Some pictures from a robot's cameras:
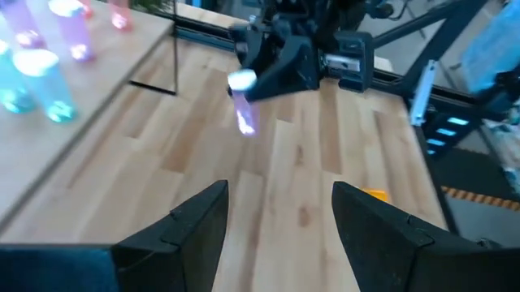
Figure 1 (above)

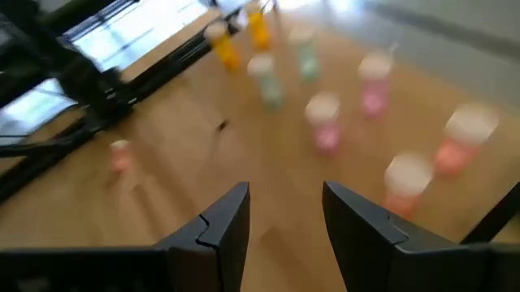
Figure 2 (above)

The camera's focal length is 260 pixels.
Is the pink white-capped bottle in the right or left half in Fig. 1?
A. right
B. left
B.
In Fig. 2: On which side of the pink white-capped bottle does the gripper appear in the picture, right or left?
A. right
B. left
B.
